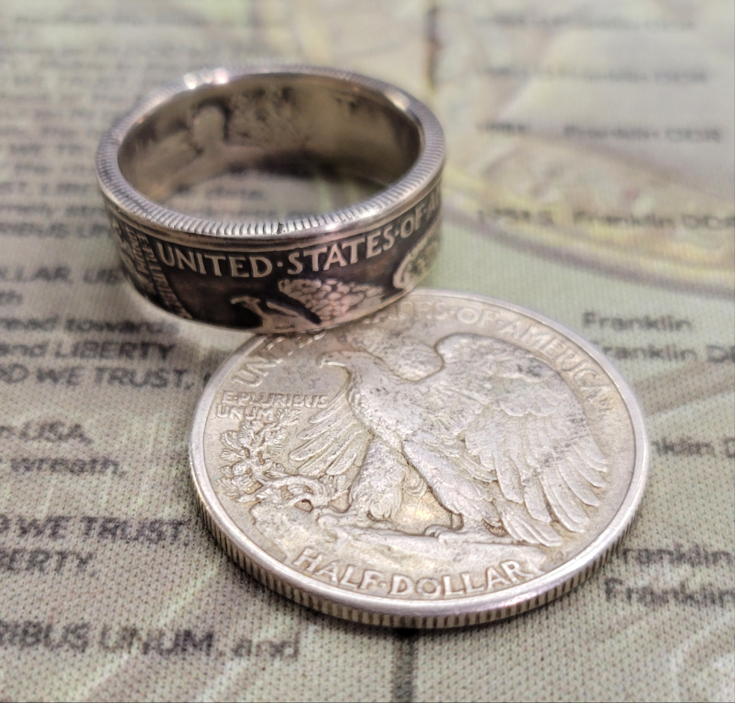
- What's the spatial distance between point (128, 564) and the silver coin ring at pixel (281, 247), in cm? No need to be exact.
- 2 cm.
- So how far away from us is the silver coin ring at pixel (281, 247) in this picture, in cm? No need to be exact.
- 8 cm.
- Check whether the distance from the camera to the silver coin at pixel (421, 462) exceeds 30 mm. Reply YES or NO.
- YES.
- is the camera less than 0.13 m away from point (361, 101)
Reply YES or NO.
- YES.
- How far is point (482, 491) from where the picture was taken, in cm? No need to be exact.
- 8 cm.
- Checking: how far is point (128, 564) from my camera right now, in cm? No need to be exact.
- 8 cm.
